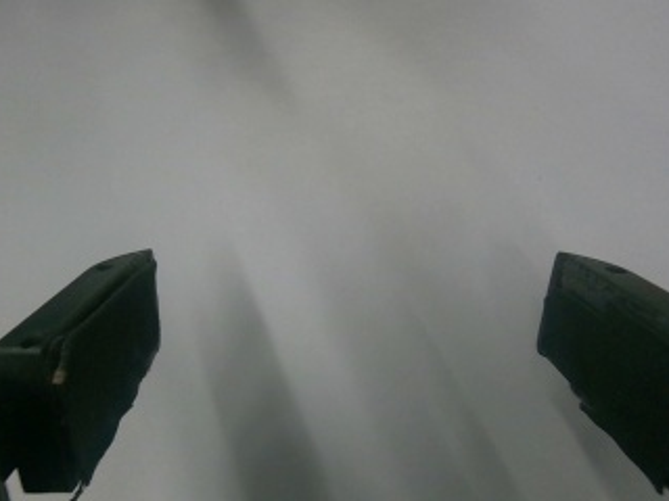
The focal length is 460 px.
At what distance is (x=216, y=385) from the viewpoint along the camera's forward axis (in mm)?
128

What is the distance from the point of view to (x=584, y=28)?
19.9 cm

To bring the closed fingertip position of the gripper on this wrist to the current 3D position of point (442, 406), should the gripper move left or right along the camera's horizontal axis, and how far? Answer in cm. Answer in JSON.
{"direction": "right", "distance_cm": 2.8}

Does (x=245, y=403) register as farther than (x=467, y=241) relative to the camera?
No

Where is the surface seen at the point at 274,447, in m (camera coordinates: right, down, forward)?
(-0.016, 0.053, 0.120)

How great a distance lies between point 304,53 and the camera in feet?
0.632

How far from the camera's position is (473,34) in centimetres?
19.7

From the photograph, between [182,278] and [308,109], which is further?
[308,109]

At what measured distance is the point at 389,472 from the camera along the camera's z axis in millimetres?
118

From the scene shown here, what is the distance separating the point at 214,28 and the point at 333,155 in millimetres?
92

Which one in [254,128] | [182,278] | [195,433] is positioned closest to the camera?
[195,433]

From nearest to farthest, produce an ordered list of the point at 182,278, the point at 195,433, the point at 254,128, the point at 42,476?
the point at 42,476 → the point at 195,433 → the point at 182,278 → the point at 254,128

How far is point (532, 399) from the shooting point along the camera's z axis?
4.98 inches

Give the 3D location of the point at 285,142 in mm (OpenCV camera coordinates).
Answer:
(-19, -40, 169)

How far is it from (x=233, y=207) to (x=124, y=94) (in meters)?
0.077

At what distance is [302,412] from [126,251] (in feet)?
0.259

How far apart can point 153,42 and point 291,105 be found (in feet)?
0.249

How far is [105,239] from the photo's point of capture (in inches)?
5.91

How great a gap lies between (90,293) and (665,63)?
0.222 m

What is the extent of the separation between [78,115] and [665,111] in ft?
0.743

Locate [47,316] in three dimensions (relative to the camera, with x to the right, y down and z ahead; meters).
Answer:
(-0.043, 0.010, 0.064)

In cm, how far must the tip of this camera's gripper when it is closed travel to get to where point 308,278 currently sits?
3.2

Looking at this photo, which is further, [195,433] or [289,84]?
[289,84]

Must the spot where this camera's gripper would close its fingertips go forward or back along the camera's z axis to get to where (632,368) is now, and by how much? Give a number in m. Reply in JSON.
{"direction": "back", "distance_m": 0.039}

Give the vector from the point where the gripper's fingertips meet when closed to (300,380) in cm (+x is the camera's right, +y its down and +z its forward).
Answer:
(-1.1, 3.1, 1.6)

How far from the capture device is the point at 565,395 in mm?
127

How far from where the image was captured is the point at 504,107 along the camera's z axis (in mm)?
177
